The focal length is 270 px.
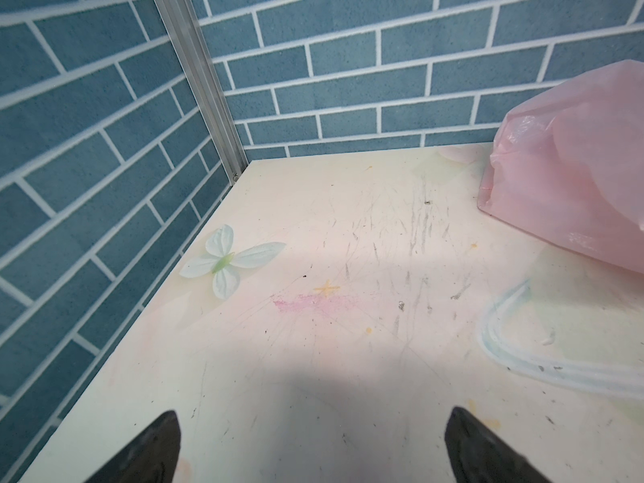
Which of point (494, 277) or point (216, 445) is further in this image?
point (494, 277)

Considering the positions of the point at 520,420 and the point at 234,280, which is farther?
the point at 234,280

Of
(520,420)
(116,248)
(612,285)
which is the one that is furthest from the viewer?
(116,248)

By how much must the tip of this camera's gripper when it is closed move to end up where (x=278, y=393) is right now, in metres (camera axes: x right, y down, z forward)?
(-0.027, 0.044, 0.097)

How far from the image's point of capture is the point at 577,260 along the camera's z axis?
229 mm

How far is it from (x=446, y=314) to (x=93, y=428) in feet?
0.929

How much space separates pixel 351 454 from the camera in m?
0.155

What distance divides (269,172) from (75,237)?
0.254m

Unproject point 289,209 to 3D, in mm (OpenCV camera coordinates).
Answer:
(-44, -37, 353)

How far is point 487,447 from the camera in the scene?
7.1 cm

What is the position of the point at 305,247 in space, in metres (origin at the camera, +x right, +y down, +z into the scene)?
(-0.019, 0.008, 0.296)

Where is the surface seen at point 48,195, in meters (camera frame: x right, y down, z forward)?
(-0.247, -0.040, 0.238)

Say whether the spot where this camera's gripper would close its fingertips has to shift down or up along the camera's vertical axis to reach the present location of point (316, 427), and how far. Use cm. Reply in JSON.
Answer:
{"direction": "down", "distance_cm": 5.5}

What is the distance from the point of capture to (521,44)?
0.338 metres

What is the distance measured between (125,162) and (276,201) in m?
0.178

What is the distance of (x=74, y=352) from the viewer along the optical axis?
25.5cm

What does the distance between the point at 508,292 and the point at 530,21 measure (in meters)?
0.293

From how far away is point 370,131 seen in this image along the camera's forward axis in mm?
436

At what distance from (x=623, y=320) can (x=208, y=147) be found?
51.2 centimetres

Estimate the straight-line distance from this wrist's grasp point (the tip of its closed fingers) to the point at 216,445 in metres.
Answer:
0.123

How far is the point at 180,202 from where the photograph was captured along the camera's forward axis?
0.393 metres

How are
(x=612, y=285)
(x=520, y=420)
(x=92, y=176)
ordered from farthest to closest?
(x=92, y=176) > (x=612, y=285) > (x=520, y=420)

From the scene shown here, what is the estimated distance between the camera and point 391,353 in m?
0.196

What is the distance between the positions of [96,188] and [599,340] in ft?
1.457

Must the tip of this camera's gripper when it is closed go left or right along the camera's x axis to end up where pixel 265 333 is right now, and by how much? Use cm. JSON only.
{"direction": "left", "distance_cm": 4.5}

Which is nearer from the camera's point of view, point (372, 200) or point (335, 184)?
point (372, 200)

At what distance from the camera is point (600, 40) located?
32.4 cm
